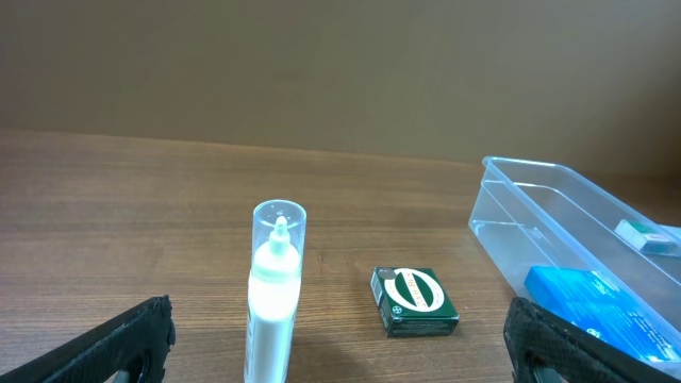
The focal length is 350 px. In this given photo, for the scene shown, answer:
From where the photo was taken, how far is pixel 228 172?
0.51m

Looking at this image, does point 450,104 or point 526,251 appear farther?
point 450,104

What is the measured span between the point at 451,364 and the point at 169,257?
0.28 m

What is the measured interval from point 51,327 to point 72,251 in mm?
91

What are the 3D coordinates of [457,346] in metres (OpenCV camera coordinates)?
(0.103, 0.137, 0.306)

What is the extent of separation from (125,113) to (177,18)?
6.80 inches

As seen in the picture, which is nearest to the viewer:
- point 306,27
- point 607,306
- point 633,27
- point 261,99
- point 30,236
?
point 607,306

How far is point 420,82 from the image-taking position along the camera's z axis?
1.962 ft

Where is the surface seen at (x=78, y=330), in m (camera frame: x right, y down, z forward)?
(-0.200, 0.105, 0.260)

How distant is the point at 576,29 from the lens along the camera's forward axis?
59.2 cm

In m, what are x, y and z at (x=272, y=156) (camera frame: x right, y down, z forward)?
(-0.114, -0.059, 0.577)

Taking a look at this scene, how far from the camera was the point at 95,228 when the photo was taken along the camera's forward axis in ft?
1.18

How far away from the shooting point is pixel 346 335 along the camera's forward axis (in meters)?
0.30

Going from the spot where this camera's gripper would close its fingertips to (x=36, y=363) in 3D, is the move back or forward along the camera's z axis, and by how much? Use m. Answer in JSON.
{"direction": "back", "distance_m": 0.035}

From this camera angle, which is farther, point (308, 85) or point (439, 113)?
point (439, 113)

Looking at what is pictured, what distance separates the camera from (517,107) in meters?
0.65

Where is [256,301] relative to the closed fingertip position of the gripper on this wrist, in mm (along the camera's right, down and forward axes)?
(-43, 24, 86)

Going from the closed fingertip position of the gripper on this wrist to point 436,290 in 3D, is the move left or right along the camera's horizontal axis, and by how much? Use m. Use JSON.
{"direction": "right", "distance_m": 0.091}

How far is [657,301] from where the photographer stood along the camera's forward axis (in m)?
0.34

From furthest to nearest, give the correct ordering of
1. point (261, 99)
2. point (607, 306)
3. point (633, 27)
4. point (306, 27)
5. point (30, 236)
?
point (633, 27) > point (261, 99) > point (306, 27) > point (30, 236) > point (607, 306)

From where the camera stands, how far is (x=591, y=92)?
66.3 centimetres

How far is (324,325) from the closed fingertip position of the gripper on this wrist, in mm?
224

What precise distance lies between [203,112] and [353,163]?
26.3 centimetres

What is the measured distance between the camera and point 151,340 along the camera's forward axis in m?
0.09

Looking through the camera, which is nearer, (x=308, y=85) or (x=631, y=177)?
(x=308, y=85)

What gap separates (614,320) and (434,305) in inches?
5.29

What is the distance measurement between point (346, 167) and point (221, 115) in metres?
0.22
